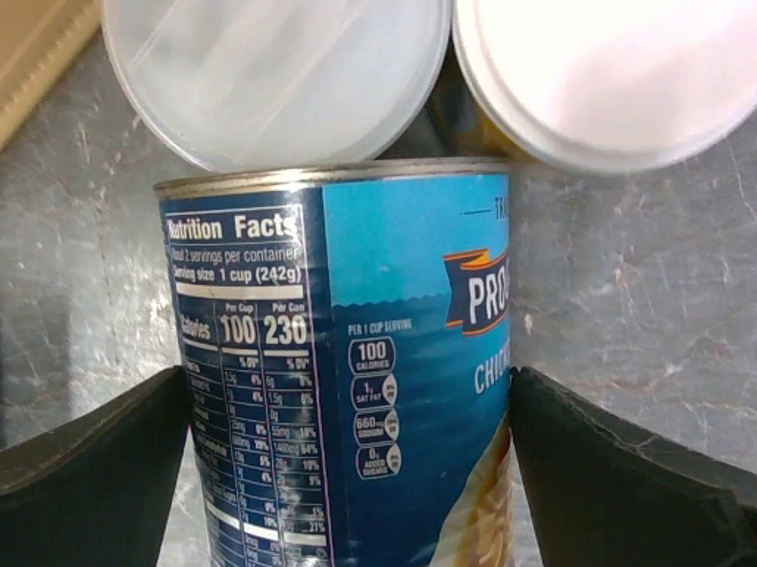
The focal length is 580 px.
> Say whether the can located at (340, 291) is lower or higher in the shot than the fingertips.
higher
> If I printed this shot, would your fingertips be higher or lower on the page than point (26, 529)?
higher
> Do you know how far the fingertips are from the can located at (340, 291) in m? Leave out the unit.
0.050
